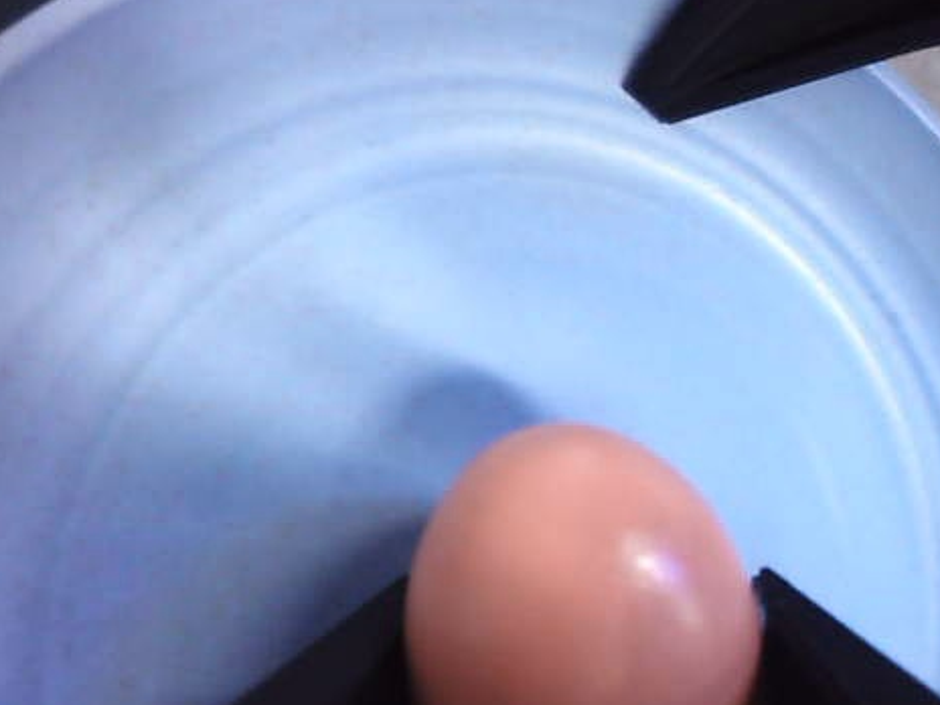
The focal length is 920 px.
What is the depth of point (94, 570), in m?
0.112
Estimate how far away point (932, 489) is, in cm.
17.1
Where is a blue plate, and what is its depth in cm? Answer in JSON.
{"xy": [310, 209], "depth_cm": 13.0}
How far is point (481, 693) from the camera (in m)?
0.098
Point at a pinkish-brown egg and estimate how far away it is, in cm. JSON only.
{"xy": [584, 624], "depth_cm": 9.7}
